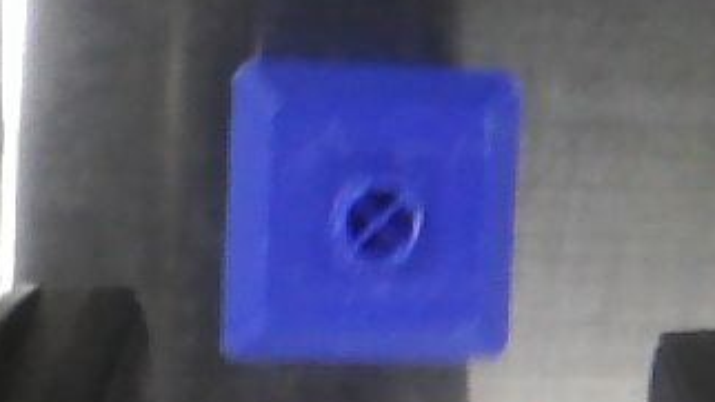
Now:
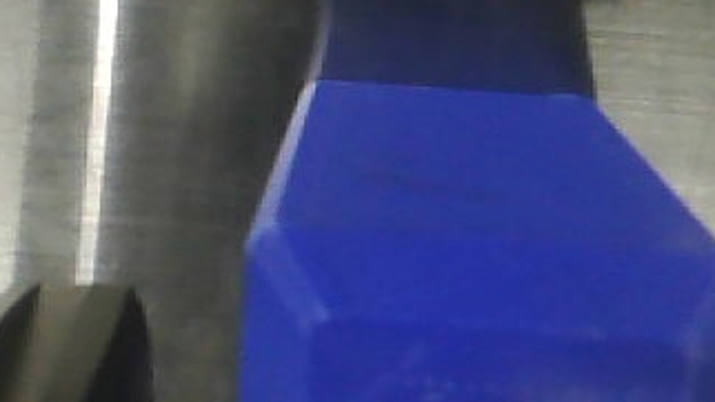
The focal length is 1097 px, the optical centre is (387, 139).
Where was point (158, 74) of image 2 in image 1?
[146, 68]
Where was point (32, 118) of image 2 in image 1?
[55, 102]
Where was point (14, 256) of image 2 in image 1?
[39, 205]
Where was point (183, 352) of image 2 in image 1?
[162, 278]
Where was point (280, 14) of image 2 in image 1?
[231, 25]
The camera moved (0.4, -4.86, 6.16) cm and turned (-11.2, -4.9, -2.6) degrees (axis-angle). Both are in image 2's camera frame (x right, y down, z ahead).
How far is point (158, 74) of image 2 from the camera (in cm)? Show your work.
In image 1: (146, 68)
Lens distortion: small
Corrected for the turn = (146, 68) rotated by (11.2, 4.9, 2.6) degrees = (245, -159)
Parallax in y = -159 - 74 = -233 px
Pixels from centre = -159 - 139 = -298 px
Depth = (focal length · move down - pixels from centre · move ahead) / parallax = (1097 · (-4.86) - (-298) · 6.16) / (-233) = (-5331.42 - (-1835.68)) / (-233) = -3495.74 / (-233) = 15.0 cm
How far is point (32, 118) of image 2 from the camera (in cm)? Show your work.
In image 1: (55, 102)
Lens distortion: small
Corrected for the turn = (55, 102) rotated by (11.2, 4.9, 2.6) degrees = (155, -127)
Parallax in y = -127 - 118 = -245 px
Pixels from centre = -127 - 139 = -266 px
Depth = (focal length · move down - pixels from centre · move ahead) / parallax = (1097 · (-4.86) - (-266) · 6.16) / (-245) = (-5331.42 - (-1638.56)) / (-245) = -3692.86 / (-245) = 15.1 cm
